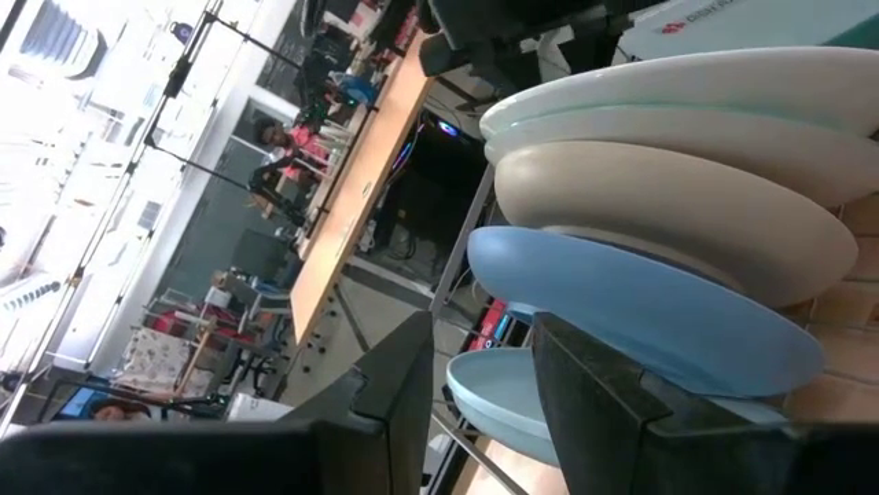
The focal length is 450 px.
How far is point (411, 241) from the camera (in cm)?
237.9
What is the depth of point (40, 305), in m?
3.62
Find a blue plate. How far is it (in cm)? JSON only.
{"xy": [716, 343], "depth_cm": 18.4}
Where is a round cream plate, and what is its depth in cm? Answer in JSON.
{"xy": [657, 201], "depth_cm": 19.8}
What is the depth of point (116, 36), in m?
3.41
